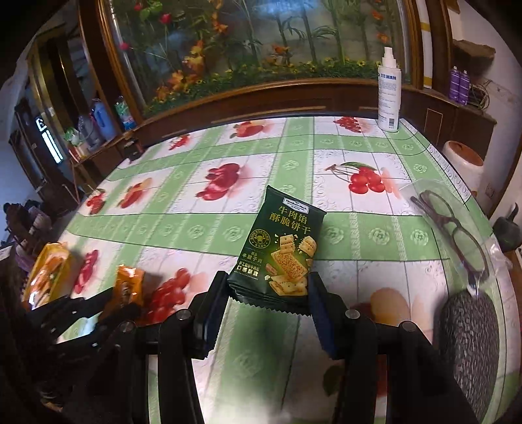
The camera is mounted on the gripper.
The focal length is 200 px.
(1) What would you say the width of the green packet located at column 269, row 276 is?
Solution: Around 4.3 cm.
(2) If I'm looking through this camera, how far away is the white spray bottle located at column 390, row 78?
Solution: Around 22.5 cm.
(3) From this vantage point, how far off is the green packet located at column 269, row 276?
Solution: Around 11.2 cm.
